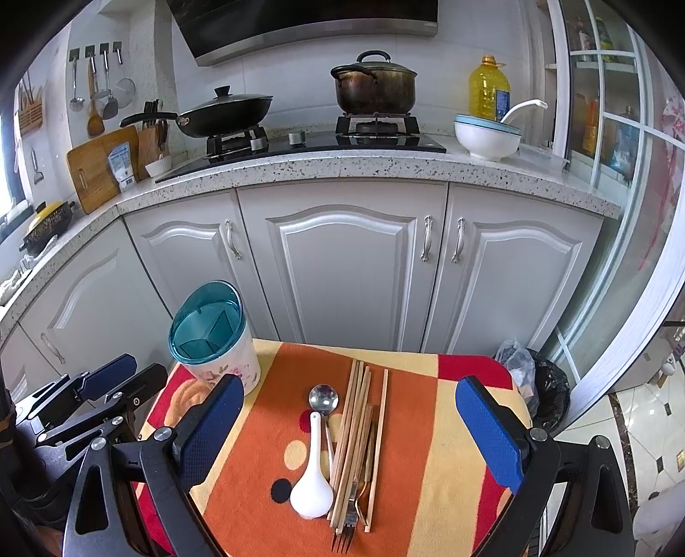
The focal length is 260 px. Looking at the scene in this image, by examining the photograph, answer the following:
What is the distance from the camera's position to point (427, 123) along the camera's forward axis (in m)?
0.77

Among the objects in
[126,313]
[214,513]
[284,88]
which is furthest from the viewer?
[284,88]

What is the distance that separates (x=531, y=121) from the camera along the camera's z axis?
2.107 feet

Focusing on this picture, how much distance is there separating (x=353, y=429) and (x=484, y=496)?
7.86 inches

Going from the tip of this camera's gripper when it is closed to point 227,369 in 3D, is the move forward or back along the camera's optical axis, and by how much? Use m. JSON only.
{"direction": "forward", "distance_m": 0.179}

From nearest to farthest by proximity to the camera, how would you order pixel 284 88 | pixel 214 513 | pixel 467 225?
pixel 214 513 → pixel 467 225 → pixel 284 88

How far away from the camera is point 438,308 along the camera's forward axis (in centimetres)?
65.7

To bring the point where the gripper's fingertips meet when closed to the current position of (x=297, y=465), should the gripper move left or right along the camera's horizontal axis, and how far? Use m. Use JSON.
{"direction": "left", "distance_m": 0.062}

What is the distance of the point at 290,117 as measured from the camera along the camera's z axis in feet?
2.71

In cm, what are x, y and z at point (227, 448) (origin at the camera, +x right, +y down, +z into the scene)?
(-16.5, 20.2, 30.2)

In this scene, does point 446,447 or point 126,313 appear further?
point 126,313

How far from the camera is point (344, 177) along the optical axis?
0.46 metres

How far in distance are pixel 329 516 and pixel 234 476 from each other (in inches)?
5.30

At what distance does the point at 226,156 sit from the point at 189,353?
0.55 metres

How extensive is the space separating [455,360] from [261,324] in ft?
1.96

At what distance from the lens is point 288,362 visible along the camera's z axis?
41.3 cm

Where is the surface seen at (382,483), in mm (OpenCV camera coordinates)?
(45, 217, 265)

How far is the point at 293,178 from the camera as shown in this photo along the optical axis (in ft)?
1.48

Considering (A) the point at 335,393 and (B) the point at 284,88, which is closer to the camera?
(A) the point at 335,393

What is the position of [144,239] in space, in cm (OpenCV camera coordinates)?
(-61.2, -19.6, 61.4)

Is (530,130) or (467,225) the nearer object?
(467,225)

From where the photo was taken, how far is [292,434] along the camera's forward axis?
1.055ft

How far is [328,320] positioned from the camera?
73.9cm

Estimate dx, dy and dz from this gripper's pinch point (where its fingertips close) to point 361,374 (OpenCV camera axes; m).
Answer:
(0.023, 0.068, 0.253)

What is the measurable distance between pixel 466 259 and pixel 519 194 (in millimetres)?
196

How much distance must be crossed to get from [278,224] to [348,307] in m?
0.28

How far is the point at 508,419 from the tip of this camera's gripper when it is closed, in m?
0.08
